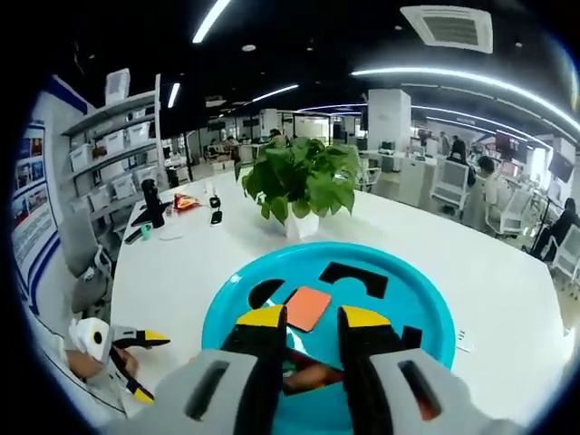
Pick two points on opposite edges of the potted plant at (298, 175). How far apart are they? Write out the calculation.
Real span ≈ 29.8 cm
Edge pixels: (291, 236), (304, 138)
Span in the image = √((304 − 291)² + (236 − 138)²) = 99 px
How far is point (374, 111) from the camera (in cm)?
406.7
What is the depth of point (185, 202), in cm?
82.7
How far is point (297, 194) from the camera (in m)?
0.482
